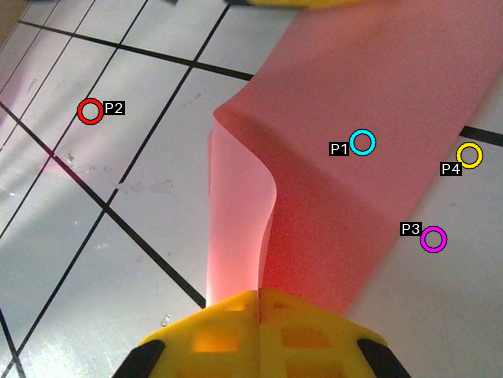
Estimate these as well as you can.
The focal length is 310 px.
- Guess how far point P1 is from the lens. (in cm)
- About 11.6 cm
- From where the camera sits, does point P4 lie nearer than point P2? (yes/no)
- Yes
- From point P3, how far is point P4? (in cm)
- About 2.9 cm
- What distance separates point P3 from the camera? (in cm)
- About 9.4 cm
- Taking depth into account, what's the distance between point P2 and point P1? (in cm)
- About 20.5 cm
